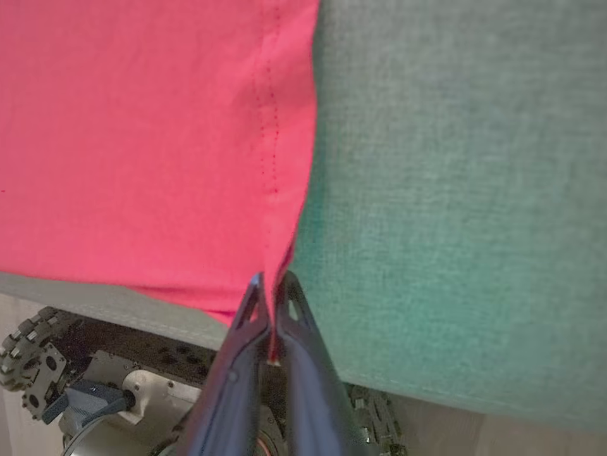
pixel <186, 289> vs pixel <315, 201> nearer camera ... Pixel <315, 201>
pixel <349, 52> depth from viewpoint ... 0.107 m
Euclidean distance pixel <344, 25> to pixel <315, 201> ... 0.057 m
depth to pixel <382, 210> ... 0.114 m
estimated depth of pixel <208, 173> ... 0.129 m
distance from pixel <186, 289> to pixel <108, 126> ... 0.083 m
